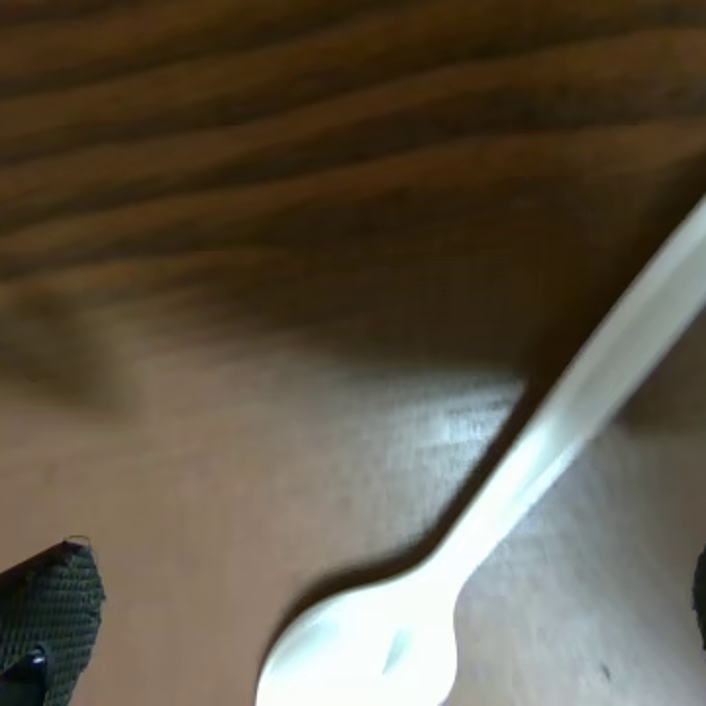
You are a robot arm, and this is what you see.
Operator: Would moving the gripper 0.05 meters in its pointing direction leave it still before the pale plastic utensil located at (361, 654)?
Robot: No
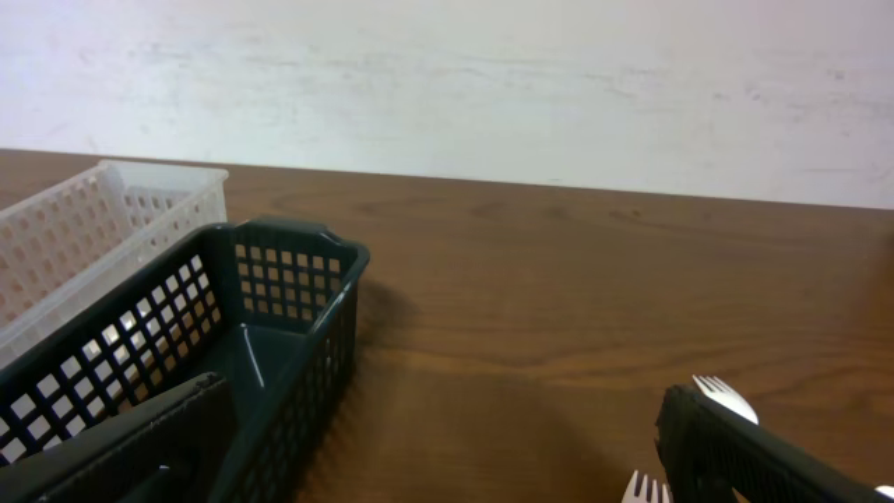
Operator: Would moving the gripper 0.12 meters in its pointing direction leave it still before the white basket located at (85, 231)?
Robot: Yes
